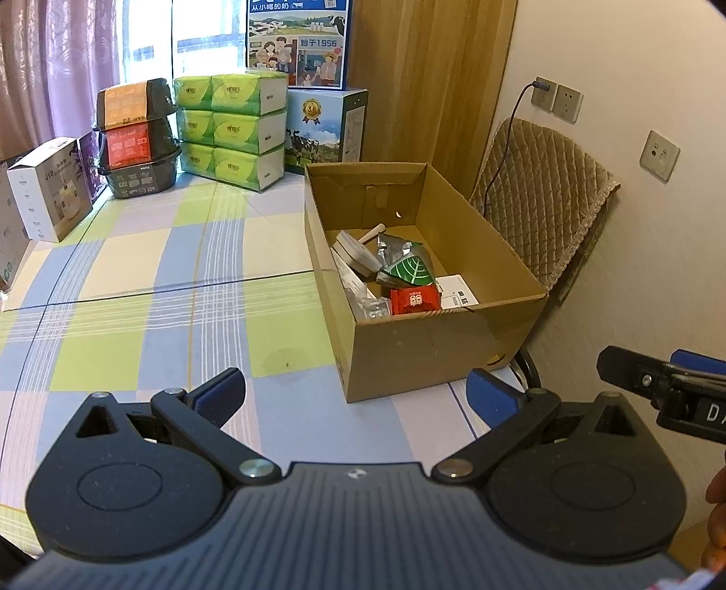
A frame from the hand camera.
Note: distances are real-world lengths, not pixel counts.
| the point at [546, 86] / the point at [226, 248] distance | 90.3 cm |
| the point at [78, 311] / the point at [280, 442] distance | 38.5 cm |
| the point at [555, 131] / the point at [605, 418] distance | 87.5 cm |
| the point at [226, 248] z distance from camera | 54.1 cm |
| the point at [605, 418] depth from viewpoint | 7.4 cm |
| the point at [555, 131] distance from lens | 69.2 cm |
